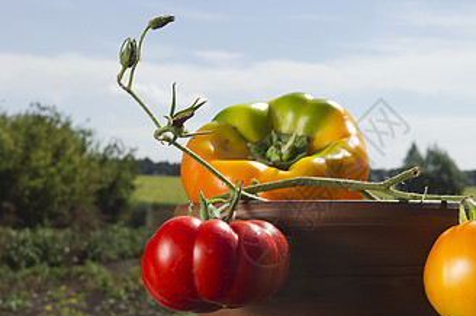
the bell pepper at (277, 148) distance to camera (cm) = 73.3
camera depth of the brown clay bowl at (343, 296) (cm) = 64.7
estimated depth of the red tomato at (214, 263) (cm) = 60.5
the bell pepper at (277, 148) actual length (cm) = 11.4
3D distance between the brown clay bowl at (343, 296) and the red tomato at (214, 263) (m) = 0.083
